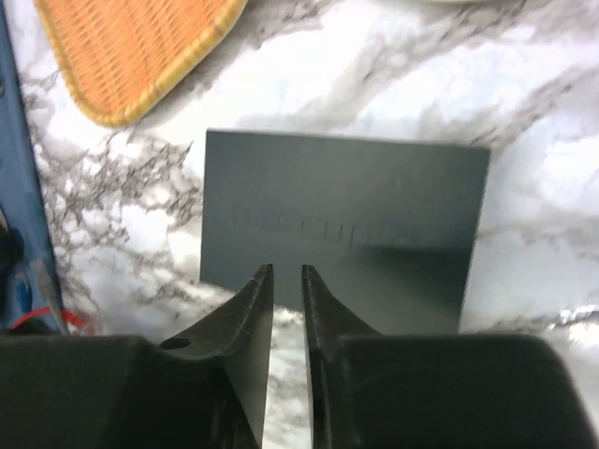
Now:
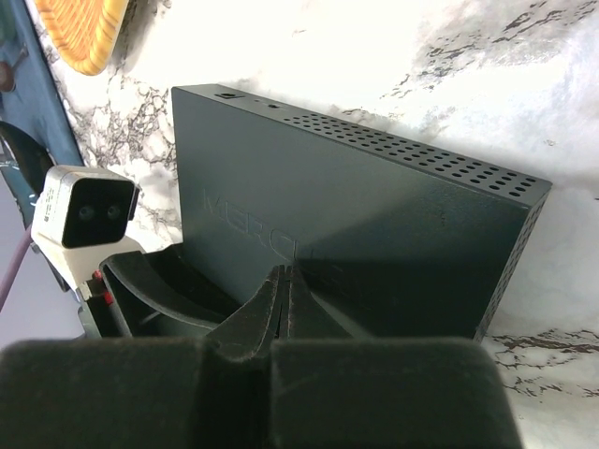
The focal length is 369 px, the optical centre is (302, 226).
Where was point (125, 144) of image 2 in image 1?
[118, 191]
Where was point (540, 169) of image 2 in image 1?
[491, 221]
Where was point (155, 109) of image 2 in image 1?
[169, 164]
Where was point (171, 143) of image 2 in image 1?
[181, 193]
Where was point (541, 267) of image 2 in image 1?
[493, 281]
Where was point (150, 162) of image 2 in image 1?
[147, 208]
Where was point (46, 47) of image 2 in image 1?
[28, 94]
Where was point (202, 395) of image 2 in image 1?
on the gripper
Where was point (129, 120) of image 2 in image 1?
[130, 170]
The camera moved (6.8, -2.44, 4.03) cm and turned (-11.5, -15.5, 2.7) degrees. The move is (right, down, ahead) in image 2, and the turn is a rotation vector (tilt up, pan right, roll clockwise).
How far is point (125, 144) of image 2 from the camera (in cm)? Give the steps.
Same point in image 1: (118, 191)
Lens distortion: small
Corrected for the turn = (118, 191) rotated by (11.5, 15.5, -2.7) degrees = (223, 126)
Disparity in x = 223 - 125 = 98 px
Pixels from centre = 223 - 302 = -79 px
Depth = (focal length * move right - pixels from centre * move ahead) / disparity = (369 * 6.8 - (-79) * 4.03) / 98 = (2509.2 - (-318.37)) / 98 = 2827.57 / 98 = 28.9 cm
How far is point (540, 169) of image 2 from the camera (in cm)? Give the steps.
Same point in image 1: (491, 221)
Lens distortion: small
Corrected for the turn = (491, 221) rotated by (11.5, 15.5, -2.7) degrees = (648, 122)
Disparity in x = 648 - 540 = 108 px
Pixels from centre = 648 - 302 = 346 px
Depth = (focal length * move right - pixels from centre * move ahead) / disparity = (369 * 6.8 - 346 * 4.03) / 108 = (2509.2 - 1394.38) / 108 = 1114.82 / 108 = 10.3 cm
